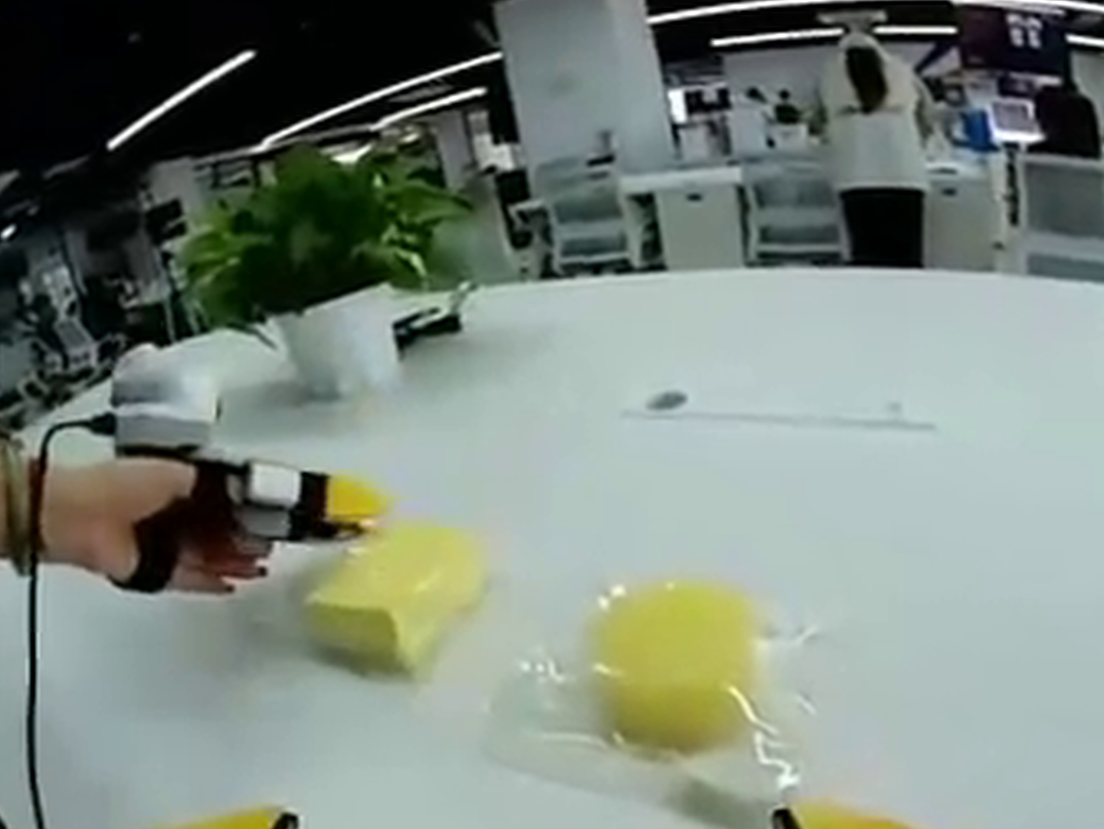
- the yellow rectangular silicone block @ [401, 594] aperture needed: 10.0 centimeters
- the round yellow block @ [679, 663] - width: 7.4 centimeters
- the yellow rectangular silicone block @ [401, 594] ↔ the white table @ [1056, 561] distance: 38.4 centimeters
- greater camera distance (the white table @ [1056, 561], the potted plant @ [339, 283]): the potted plant
